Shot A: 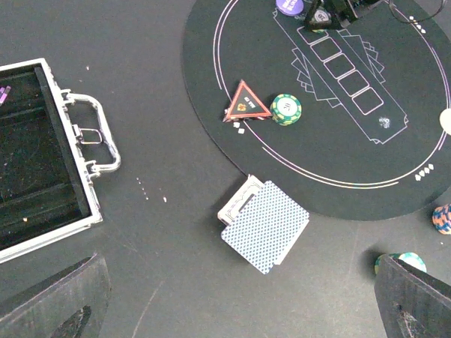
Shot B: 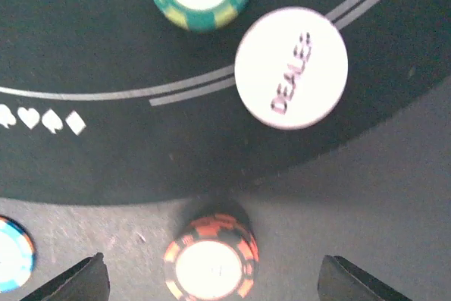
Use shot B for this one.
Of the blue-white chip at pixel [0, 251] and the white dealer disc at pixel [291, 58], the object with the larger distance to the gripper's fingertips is the blue-white chip.
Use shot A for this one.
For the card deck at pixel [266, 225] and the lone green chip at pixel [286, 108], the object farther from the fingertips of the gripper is the lone green chip.
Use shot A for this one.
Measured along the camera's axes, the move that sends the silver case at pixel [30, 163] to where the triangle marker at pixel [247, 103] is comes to 9.6 inches right, 3.3 inches up and 2.8 inches forward.
